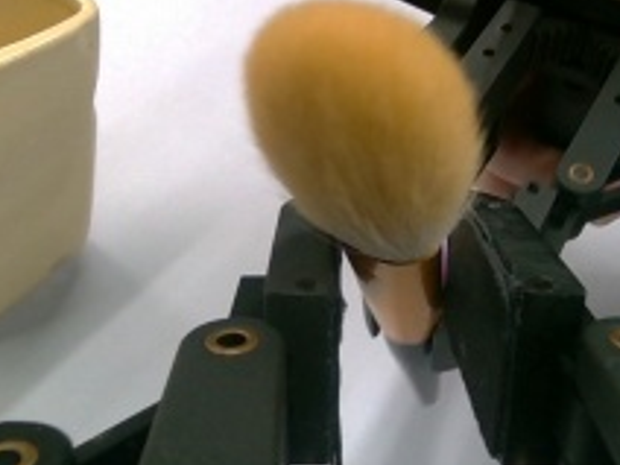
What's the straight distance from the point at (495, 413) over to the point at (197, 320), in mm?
198 mm
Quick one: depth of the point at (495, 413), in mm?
79 mm
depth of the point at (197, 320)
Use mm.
264 mm
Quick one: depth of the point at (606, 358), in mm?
66 mm
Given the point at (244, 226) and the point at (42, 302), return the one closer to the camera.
The point at (42, 302)
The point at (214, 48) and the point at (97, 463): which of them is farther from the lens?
The point at (214, 48)
